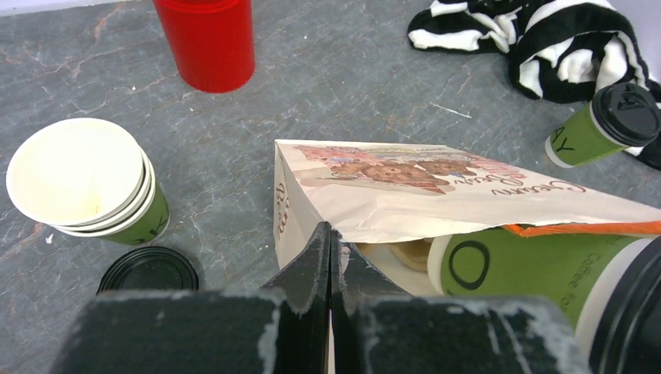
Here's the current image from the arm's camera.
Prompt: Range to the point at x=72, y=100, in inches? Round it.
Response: 16

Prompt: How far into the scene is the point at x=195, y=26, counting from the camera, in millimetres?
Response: 351

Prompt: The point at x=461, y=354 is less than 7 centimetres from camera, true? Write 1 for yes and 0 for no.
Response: 1

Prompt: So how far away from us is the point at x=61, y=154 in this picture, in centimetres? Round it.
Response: 26

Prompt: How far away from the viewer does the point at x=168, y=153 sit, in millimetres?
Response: 416

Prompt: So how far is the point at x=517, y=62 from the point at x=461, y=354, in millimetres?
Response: 612

